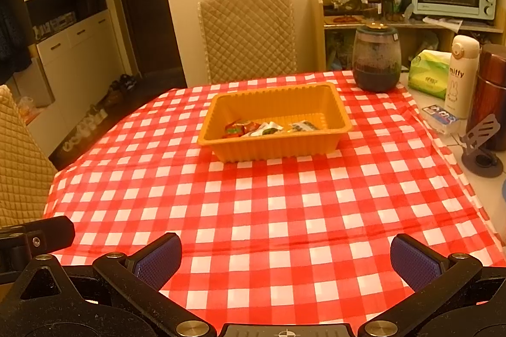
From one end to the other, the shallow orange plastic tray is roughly 10.9 in.
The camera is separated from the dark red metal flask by 19.7 in.
